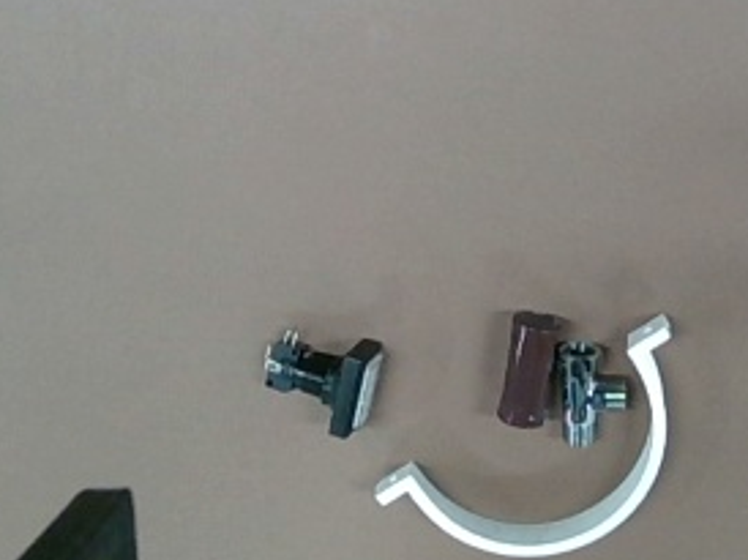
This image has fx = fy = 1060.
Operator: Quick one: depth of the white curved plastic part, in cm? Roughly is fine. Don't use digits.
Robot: sixty-three centimetres
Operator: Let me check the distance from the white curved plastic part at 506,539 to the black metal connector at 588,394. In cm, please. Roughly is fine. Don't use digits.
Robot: ten centimetres
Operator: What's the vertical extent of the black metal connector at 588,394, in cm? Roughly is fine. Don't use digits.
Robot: two centimetres
